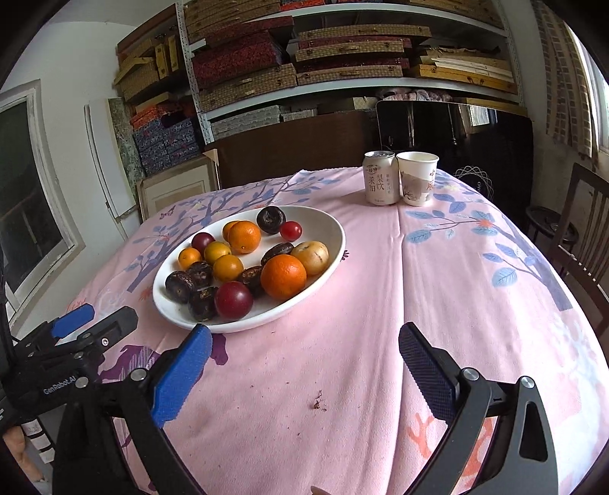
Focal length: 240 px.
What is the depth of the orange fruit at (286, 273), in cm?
23.5
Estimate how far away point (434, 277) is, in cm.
22.7
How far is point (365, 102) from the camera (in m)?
1.003
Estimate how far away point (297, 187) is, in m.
0.535
